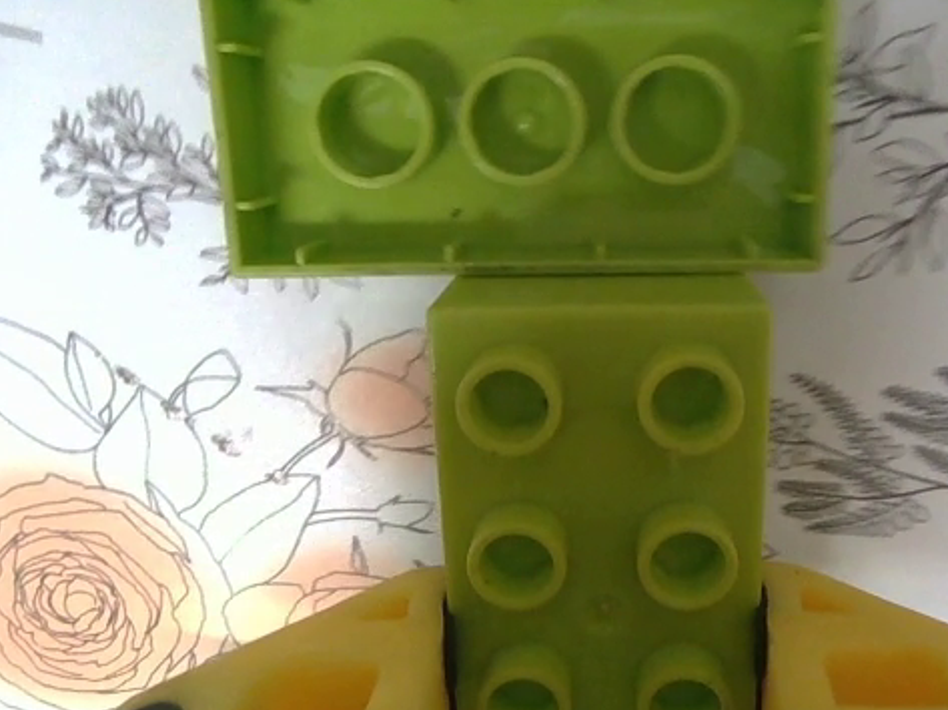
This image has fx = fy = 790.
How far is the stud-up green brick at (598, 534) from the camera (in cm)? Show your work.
Physical size ~ 3.3 cm
Edges: (443, 534), (760, 534)
Apparent size = 760 - 443 = 317 px
Depth = focal length * physical size / apparent size = 790 * 3.3 / 317 = 8.2 cm
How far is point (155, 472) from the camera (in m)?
0.105
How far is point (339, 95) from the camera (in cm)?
8.5
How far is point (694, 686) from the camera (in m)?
0.084
